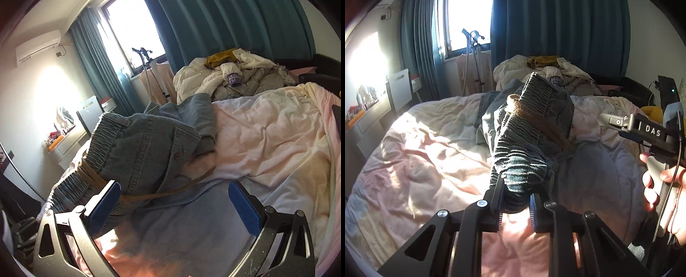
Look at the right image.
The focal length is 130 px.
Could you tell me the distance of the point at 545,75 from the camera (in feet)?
3.06

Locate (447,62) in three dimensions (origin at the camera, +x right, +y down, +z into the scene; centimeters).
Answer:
(-84.7, -96.3, 127.8)

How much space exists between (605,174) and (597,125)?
210 mm

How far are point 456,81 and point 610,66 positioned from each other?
1.98 meters

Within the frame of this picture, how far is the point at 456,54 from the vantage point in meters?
1.31

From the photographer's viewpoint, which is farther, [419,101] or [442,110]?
[419,101]

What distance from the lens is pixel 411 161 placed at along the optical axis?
28.2cm

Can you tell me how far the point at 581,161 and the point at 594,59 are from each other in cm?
152.3

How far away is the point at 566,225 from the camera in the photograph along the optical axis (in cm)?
5.5

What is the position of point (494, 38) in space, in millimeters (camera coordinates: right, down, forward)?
(-218, -1054, 1067)

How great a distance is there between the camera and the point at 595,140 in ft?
1.11

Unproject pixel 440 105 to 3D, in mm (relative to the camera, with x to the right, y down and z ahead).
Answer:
(-334, -151, 506)

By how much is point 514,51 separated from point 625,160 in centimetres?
138.4

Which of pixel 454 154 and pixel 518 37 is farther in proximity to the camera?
pixel 518 37

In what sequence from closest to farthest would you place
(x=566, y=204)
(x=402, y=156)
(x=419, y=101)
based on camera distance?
(x=566, y=204) < (x=402, y=156) < (x=419, y=101)

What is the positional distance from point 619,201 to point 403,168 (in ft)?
1.79

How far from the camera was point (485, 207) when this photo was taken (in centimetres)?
7.1

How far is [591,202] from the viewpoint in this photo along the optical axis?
214 mm

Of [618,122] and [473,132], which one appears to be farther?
[473,132]

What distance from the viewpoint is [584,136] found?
0.35 m

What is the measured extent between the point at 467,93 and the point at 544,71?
35.16 inches

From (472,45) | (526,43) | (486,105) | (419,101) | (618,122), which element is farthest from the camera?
(419,101)

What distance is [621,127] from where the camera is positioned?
12.7 cm
